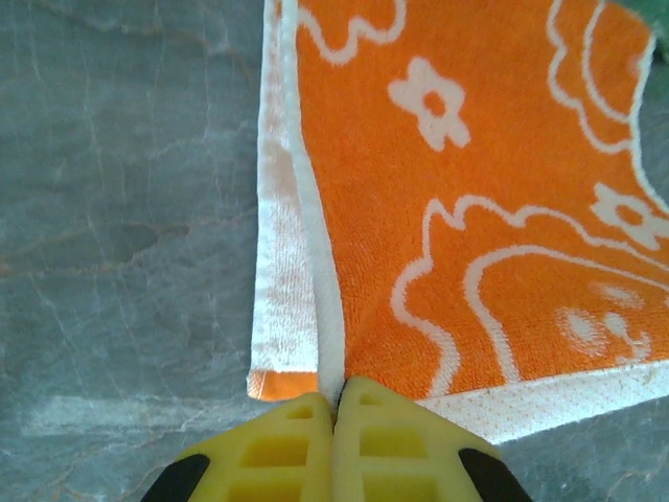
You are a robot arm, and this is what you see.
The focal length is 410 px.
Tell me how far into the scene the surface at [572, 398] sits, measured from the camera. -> 12.1 centimeters
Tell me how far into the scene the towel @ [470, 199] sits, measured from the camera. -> 19.3 centimeters
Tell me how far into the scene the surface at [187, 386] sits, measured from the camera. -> 17.9 centimeters
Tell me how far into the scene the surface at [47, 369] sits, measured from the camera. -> 15.8 centimeters
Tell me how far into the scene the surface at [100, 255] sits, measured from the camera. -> 16.3 centimeters
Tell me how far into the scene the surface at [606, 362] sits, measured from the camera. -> 12.9 centimeters
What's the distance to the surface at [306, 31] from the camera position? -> 17.0 centimeters
